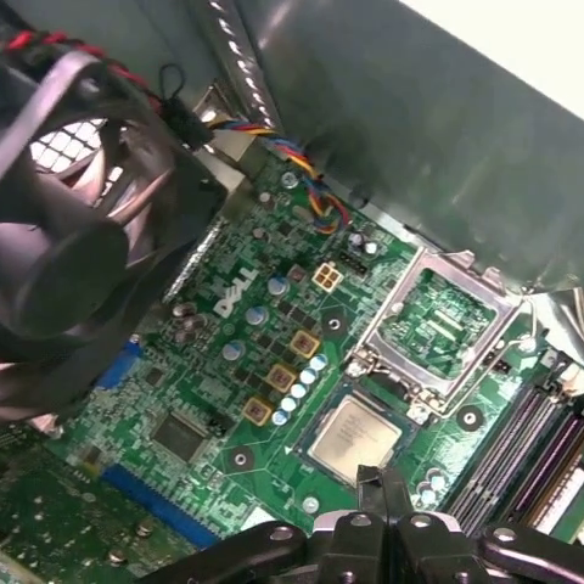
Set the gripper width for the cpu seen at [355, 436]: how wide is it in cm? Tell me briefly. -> Around 3.3cm, I'd say.
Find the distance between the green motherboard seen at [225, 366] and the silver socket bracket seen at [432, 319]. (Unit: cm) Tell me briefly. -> That's roughly 9.8cm.
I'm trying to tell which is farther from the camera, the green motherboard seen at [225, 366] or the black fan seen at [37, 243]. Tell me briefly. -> Farther: the green motherboard
